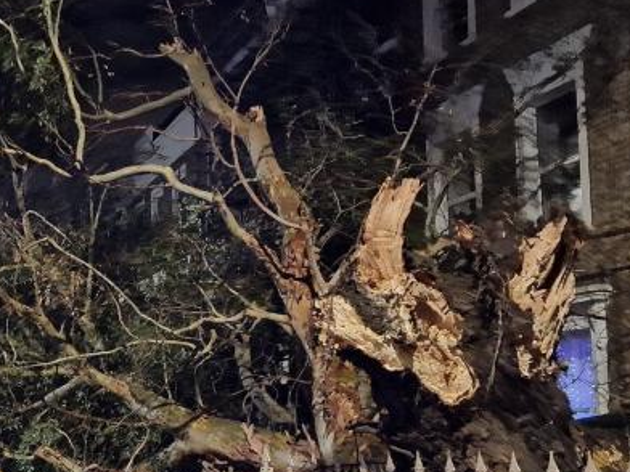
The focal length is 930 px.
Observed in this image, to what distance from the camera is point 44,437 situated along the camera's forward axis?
7.98m

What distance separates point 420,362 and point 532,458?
737mm

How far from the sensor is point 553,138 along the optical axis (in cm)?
1146

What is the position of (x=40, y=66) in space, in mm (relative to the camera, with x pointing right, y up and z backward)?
(-2613, 1613, -8807)

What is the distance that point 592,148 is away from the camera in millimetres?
10681

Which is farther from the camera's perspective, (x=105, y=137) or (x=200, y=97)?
(x=105, y=137)

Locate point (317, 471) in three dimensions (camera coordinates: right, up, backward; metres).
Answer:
(0.01, -1.23, -4.83)

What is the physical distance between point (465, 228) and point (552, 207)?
52 cm

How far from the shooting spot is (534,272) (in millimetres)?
5286

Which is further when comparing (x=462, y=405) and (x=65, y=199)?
(x=65, y=199)

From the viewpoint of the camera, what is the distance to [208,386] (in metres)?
8.93

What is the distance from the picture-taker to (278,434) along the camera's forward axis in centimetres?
697

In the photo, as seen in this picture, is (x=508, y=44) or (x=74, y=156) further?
(x=508, y=44)

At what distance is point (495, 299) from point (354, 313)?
773 millimetres

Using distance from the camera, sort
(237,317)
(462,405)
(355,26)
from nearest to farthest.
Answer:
(462,405), (237,317), (355,26)

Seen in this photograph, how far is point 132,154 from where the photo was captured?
13720mm

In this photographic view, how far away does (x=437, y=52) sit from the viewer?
43.5 ft

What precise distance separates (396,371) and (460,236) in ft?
2.95

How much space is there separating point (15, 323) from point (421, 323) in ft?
17.1

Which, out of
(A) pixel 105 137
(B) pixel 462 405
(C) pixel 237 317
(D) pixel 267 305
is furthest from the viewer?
(A) pixel 105 137

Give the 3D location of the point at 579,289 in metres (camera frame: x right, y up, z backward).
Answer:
(2.75, -0.60, -10.29)

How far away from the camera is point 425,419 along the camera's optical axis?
5.21 meters

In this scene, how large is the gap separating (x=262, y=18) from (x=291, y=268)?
783cm
